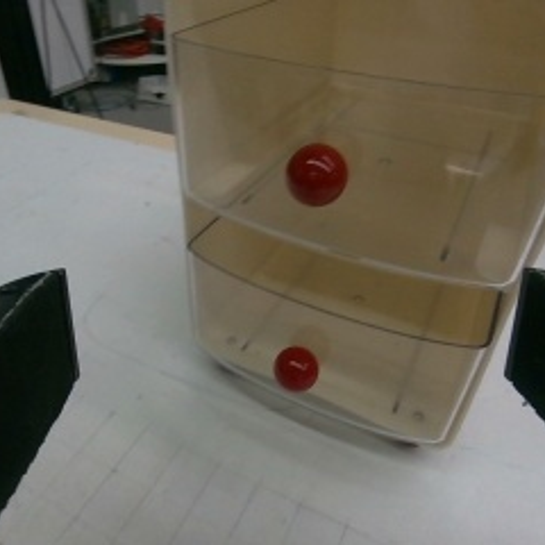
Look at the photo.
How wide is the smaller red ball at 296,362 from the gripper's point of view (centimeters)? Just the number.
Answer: 1.5
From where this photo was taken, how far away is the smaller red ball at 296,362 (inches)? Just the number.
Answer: 7.3
